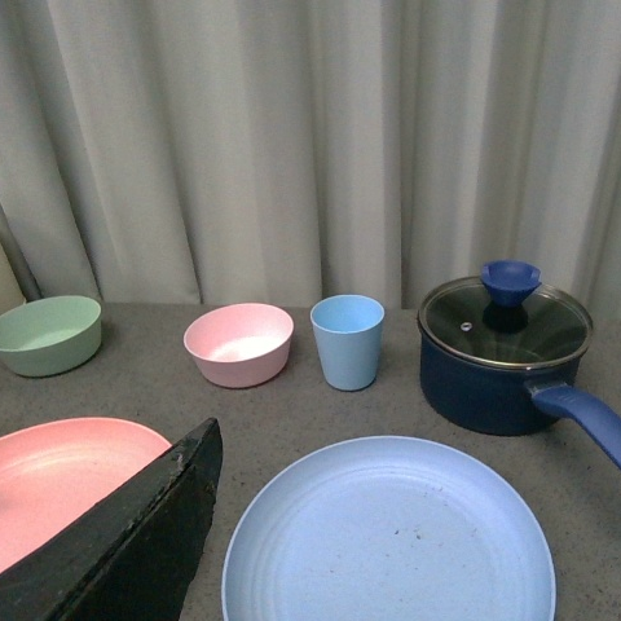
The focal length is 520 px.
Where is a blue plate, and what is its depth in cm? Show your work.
Location: (388, 537)
Opposite edges: (236, 528), (541, 528)
Span in pixels = 541 - 236 = 305 px
Real span ~ 22.4 cm
Depth = focal length * real span / span in pixels = 520 * 22.4 / 305 = 38.2 cm
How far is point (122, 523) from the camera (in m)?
0.071
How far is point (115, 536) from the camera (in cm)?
6.8
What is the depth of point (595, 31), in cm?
55.0
